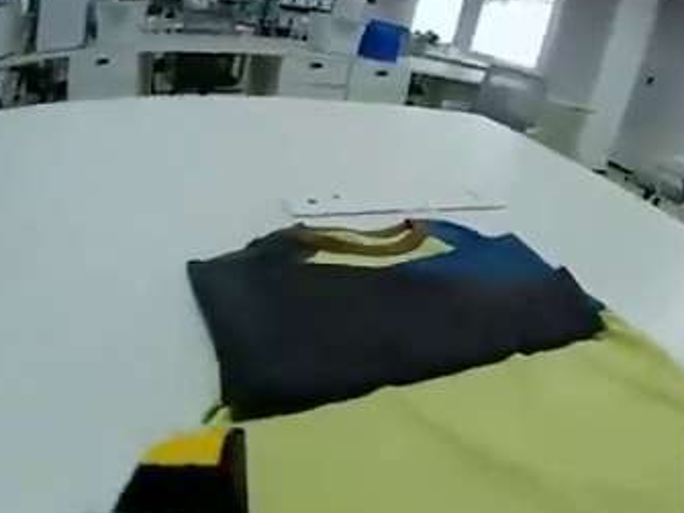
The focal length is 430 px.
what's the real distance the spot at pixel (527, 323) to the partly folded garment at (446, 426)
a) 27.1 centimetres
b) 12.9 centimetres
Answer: b)
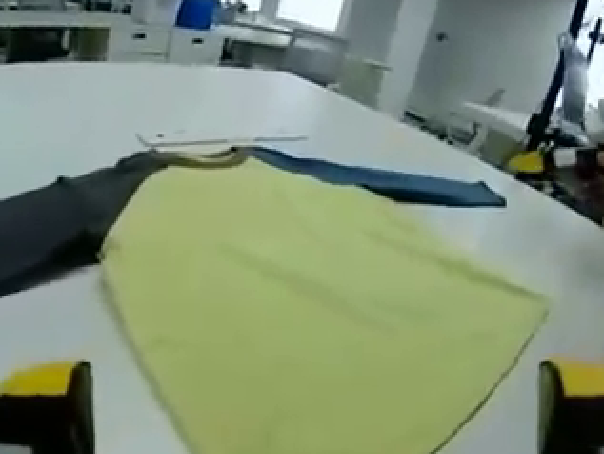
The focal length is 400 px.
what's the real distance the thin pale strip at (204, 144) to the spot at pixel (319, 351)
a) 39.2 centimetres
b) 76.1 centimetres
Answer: a)
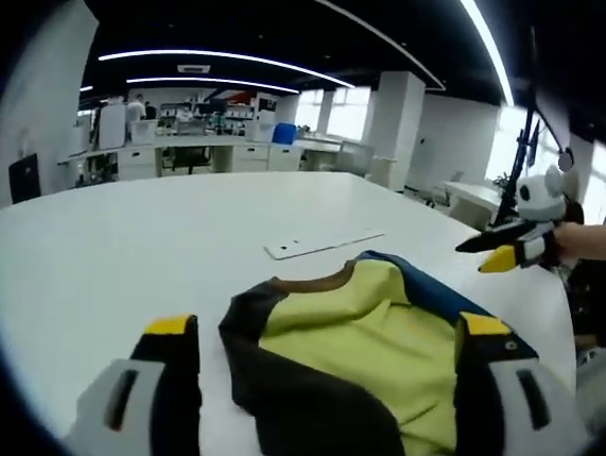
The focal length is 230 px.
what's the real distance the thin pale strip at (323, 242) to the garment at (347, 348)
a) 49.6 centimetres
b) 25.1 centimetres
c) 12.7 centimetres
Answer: b)
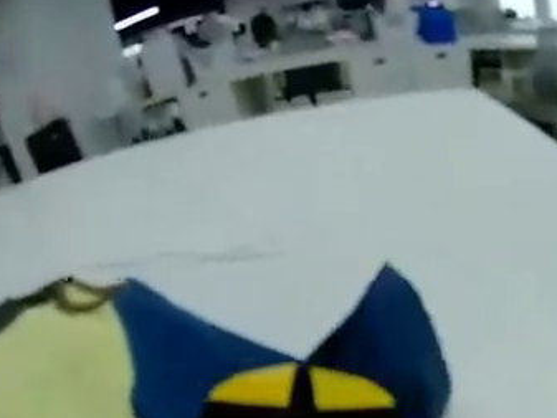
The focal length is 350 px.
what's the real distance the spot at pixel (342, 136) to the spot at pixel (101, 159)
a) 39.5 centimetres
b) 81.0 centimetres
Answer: b)
